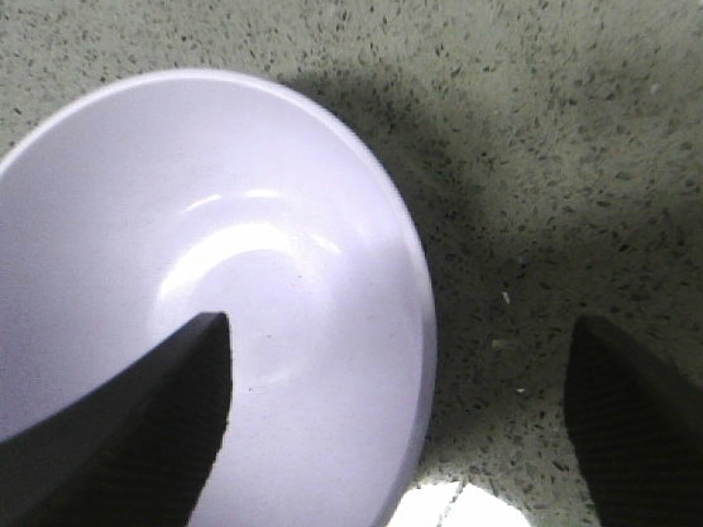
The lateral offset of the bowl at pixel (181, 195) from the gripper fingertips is 67 mm left.
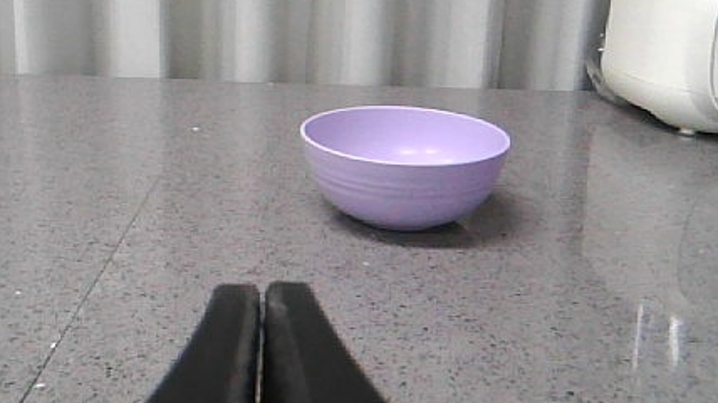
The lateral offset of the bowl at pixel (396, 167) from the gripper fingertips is 80 mm right.
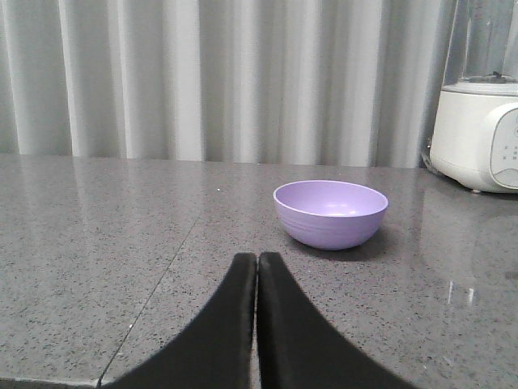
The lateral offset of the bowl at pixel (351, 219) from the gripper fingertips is 100 mm right.
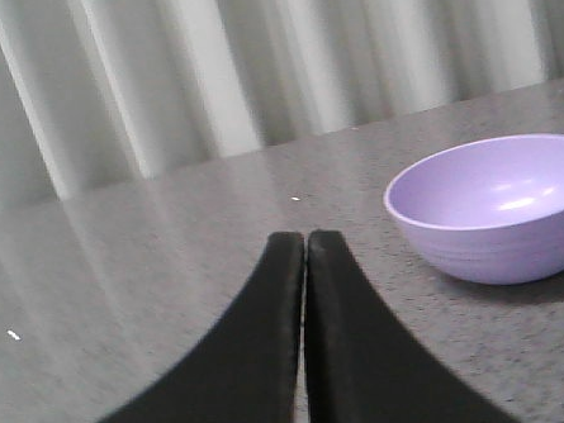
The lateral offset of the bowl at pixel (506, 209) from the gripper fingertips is 138 mm right.
